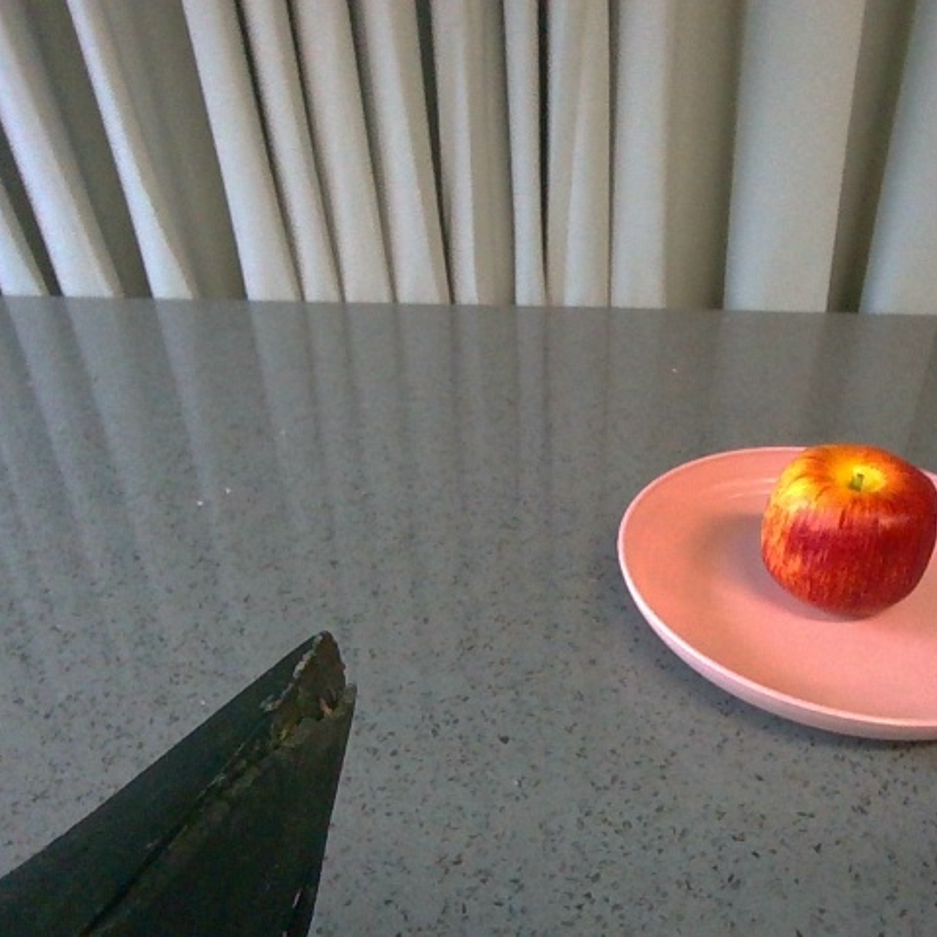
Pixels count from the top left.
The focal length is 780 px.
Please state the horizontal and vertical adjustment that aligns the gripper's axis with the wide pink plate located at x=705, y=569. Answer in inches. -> It's 1.8in to the right and 5.8in down in the gripper's frame.
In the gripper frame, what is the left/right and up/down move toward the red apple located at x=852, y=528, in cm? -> The in-plane displacement from the gripper axis to the red apple located at x=852, y=528 amounts to 9.4cm to the right and 9.7cm down.
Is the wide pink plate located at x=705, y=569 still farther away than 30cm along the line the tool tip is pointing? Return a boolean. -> False
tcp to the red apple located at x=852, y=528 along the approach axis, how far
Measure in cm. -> Roughly 17.3cm ahead of the tips.
